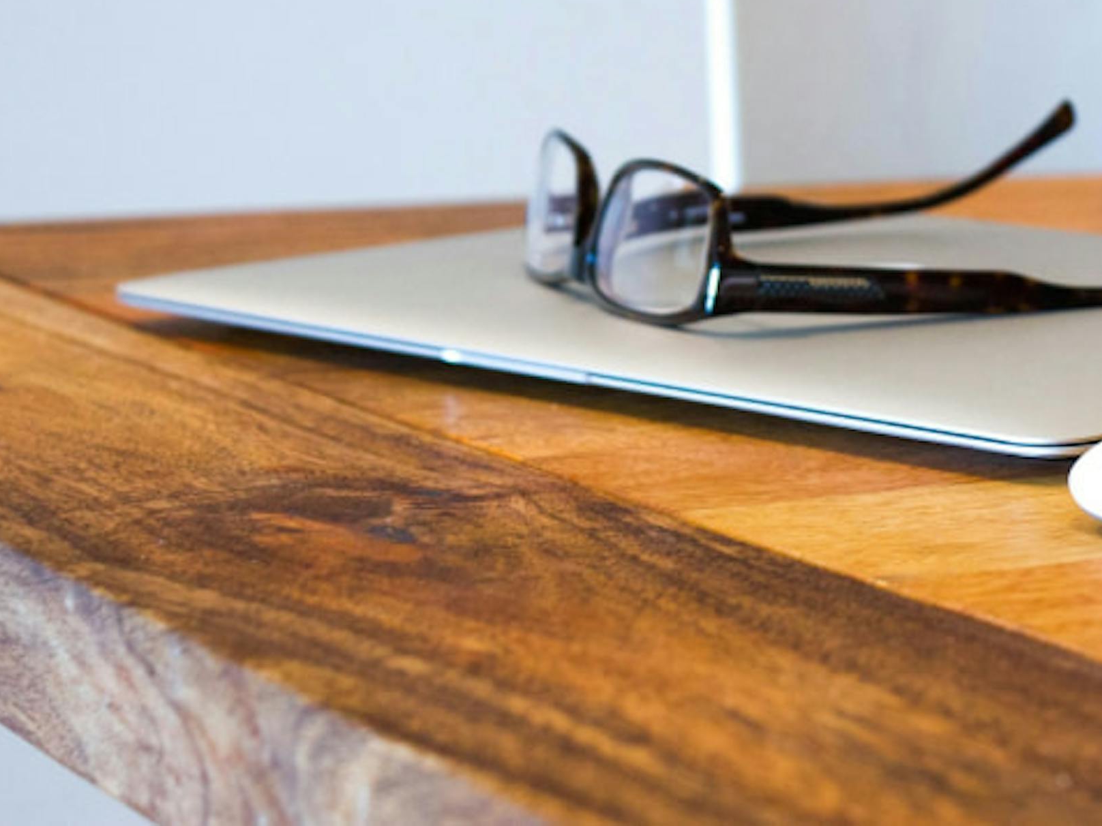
Query: I want to know how far the laptop lid at [965, 352] is from the eyeglass temple arm at [961, 285].
Result: 3.9 centimeters.
